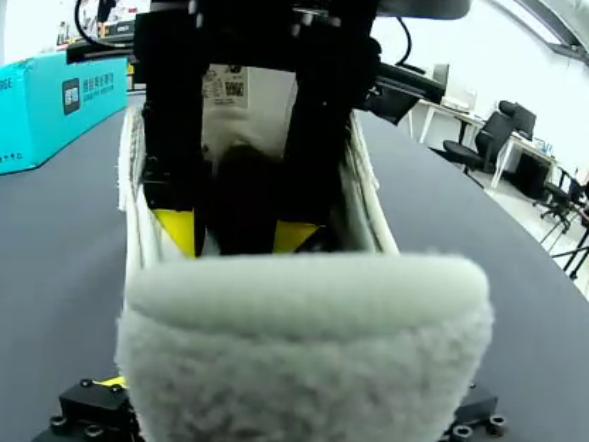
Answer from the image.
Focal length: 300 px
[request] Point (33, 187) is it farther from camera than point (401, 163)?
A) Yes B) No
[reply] B
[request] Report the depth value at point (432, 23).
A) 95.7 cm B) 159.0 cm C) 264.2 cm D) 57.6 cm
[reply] C
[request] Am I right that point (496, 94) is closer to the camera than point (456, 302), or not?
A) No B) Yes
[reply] A
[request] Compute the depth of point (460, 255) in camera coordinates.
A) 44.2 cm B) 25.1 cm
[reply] B
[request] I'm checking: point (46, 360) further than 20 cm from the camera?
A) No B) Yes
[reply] A
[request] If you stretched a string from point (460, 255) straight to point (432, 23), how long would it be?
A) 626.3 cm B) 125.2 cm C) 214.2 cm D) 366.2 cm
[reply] D
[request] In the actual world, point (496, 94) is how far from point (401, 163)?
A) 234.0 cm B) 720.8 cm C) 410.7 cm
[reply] C
